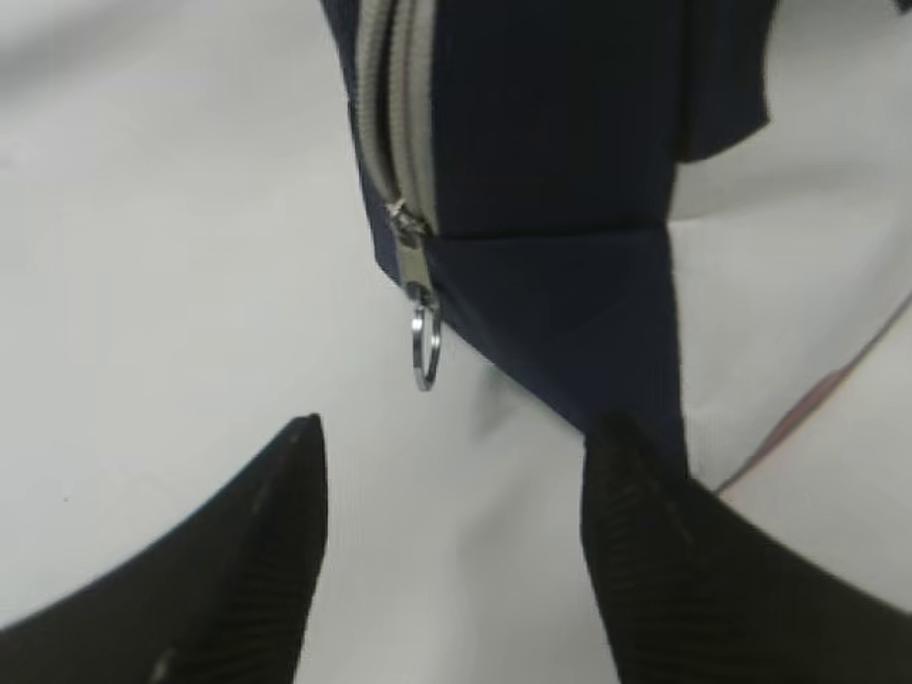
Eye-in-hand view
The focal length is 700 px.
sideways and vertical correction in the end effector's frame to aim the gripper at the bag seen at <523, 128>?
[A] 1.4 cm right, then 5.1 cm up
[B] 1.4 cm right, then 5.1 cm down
A
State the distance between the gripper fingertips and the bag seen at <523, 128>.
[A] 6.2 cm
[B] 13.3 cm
A
